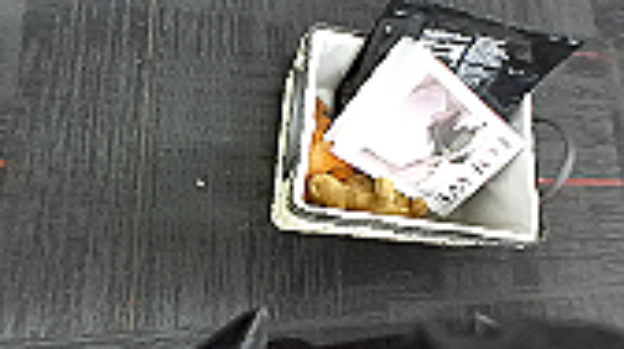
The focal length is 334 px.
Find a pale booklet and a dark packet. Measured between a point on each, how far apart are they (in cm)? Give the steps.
Pale booklet: pixel (421, 139), depth ≈ 47.8 cm
Dark packet: pixel (466, 50), depth ≈ 44.7 cm
Difference across the image ≈ 12.7 cm
Depth difference = 47.8 − 44.7 = 3.1 cm
Total distance = √(difference across the image² + depth difference²) = √(12.7² + 3.1²) = 13.1 cm
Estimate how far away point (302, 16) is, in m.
0.66
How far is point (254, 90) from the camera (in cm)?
60.9
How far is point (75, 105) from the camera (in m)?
0.53
